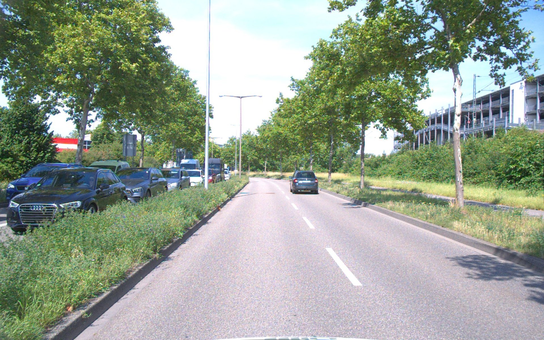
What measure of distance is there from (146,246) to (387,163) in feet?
216

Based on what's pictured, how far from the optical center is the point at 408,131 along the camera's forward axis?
31.4 metres

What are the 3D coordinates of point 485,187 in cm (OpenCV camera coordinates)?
(1312, 124, 2872)

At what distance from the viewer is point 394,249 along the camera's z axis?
9.17 metres

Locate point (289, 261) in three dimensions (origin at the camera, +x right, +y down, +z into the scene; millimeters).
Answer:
(225, 1550, 7936)

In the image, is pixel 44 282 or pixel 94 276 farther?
pixel 94 276

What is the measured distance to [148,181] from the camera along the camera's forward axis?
17.9m

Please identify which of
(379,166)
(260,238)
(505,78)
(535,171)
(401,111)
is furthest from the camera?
(379,166)

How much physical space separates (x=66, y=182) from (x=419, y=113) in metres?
22.8

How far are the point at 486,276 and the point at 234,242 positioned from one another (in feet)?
16.9

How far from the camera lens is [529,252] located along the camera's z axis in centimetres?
785

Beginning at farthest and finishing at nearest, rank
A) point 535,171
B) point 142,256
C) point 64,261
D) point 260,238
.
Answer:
point 535,171, point 260,238, point 142,256, point 64,261

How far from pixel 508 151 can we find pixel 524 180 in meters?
2.25

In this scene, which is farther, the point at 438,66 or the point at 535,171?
the point at 535,171

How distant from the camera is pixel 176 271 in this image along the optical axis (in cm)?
710

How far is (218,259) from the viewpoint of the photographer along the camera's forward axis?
26.4 feet

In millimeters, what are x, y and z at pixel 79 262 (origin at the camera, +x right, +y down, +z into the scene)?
(-2473, 1140, 5741)

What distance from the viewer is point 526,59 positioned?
16424 mm

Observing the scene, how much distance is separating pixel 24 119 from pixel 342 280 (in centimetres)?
3651

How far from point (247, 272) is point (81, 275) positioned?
9.22ft

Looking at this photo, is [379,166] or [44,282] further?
[379,166]

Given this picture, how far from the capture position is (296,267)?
24.4 ft

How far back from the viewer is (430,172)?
45034 mm
